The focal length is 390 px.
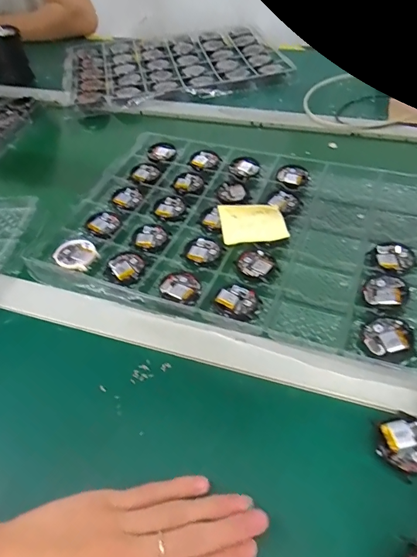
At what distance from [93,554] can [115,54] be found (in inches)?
36.52

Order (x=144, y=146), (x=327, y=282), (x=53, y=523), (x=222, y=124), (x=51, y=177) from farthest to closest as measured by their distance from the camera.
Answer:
(x=51, y=177) > (x=222, y=124) > (x=144, y=146) > (x=327, y=282) > (x=53, y=523)

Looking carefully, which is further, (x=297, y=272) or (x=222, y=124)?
(x=222, y=124)

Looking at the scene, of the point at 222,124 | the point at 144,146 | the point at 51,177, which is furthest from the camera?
the point at 51,177

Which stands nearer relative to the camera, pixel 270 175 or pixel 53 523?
pixel 53 523

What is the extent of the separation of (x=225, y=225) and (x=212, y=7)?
57.76 inches

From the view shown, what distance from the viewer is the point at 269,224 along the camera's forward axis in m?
0.465

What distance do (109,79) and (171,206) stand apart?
42.3cm

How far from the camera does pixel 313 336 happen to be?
0.372 m

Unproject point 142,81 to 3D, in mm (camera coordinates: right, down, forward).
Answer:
(-131, -387, 761)

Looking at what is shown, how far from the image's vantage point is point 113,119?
0.746m

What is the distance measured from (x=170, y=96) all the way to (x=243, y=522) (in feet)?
2.193

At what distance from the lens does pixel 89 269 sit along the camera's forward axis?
1.458 ft

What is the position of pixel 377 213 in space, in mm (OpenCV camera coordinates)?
(213, -82, 488)

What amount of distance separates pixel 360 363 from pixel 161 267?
228 mm

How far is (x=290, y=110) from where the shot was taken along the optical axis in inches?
26.30

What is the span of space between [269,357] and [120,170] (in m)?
0.365

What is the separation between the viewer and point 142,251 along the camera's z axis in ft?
1.532

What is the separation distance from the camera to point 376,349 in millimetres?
351

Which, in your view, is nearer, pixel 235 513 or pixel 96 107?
pixel 235 513

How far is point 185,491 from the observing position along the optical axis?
0.285 meters

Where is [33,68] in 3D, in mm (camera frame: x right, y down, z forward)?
(-389, -466, 862)

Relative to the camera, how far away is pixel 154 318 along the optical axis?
1.304 ft
